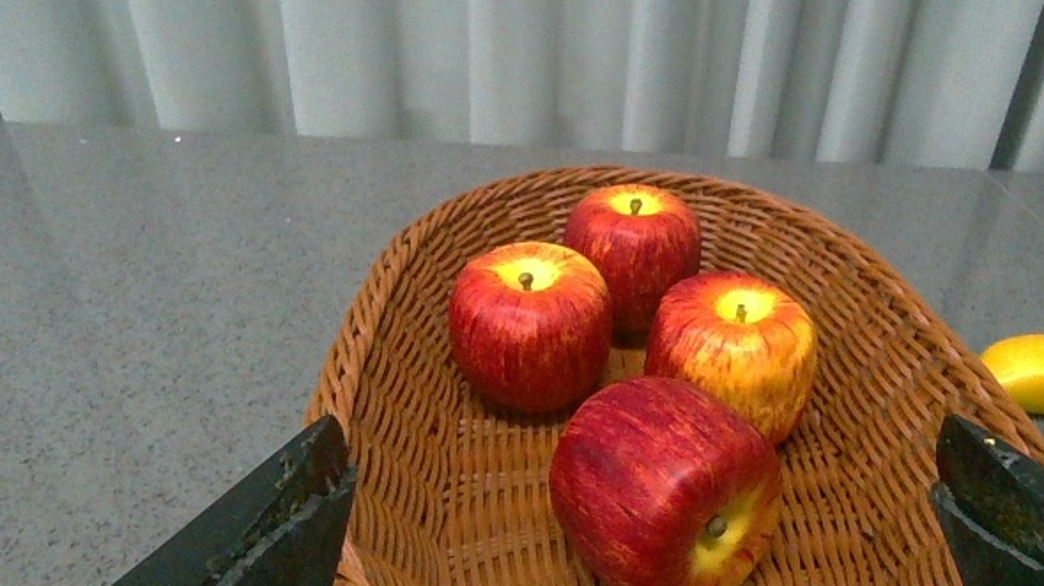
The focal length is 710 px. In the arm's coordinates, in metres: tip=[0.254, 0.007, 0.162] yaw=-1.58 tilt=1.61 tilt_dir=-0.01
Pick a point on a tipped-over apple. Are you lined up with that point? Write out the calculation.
Tipped-over apple: at (664, 489)
Going straight down, the gripper lands: below the picture
Offset right in the picture: about 0.021 m
Offset up in the picture: about 0.066 m
Picture right, in the arm's axes = (cos(yaw), sin(yaw)) = (cos(-1.58), sin(-1.58)) = (-0.009, -1.000)
Picture up, in the arm's axes = (-sin(yaw), cos(yaw)) = (1.000, -0.009)
Move = offset right * picture right + offset up * picture up = 0.021 * (-0.009, -1.000) + 0.066 * (1.000, -0.009) = (0.066, -0.022) m
Goal = tip + move = (0.254, 0.007) + (0.066, -0.022) = (0.320, -0.015) m
Length of the move = sqrt(0.066^2 + (-0.022)^2) = 0.070 m
Lined up (within 0.02 m)? 0.070 >= 0.02, so no
